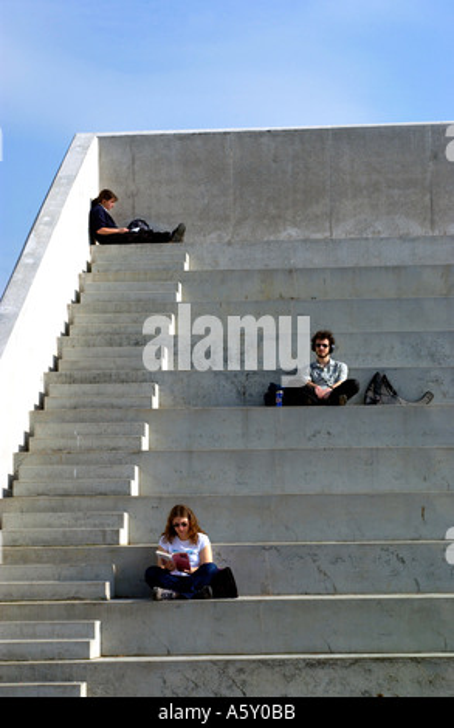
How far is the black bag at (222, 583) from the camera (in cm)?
1604.7
